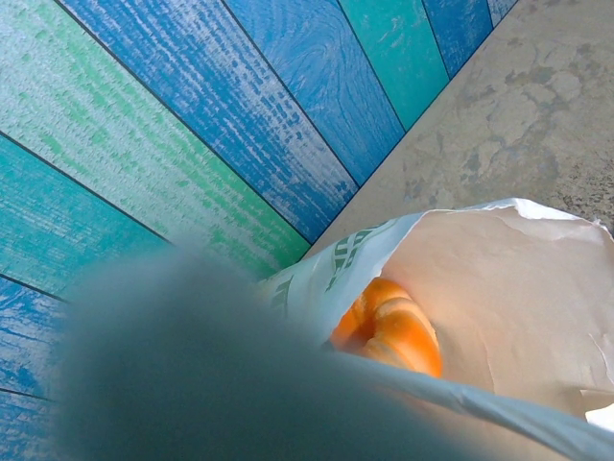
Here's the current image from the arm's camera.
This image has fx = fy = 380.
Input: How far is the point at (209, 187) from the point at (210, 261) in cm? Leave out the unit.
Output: 8.3
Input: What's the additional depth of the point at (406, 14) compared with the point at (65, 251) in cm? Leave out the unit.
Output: 9.6
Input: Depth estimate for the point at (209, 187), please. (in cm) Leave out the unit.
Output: 36.8
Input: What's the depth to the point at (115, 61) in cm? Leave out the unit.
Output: 28.3
